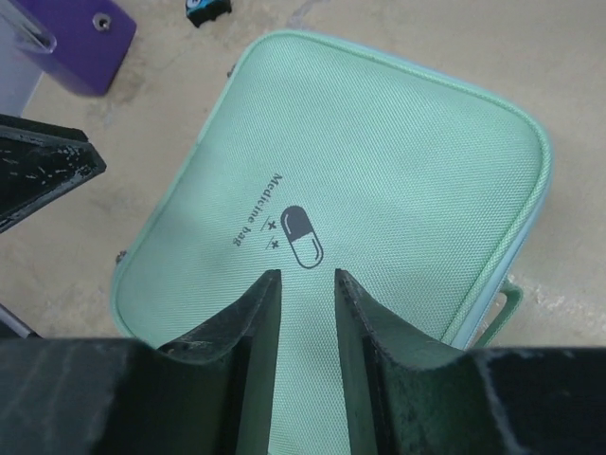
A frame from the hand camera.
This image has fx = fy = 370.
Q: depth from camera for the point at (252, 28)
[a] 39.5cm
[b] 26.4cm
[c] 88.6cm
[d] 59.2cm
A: a
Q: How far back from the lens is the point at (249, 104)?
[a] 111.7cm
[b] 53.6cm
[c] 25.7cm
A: c
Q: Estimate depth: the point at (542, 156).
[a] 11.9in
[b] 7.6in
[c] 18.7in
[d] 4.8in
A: b
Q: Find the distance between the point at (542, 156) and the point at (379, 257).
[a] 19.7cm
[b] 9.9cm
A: b
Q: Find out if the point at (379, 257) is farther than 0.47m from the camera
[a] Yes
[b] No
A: b
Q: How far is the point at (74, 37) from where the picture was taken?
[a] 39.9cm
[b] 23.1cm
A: a
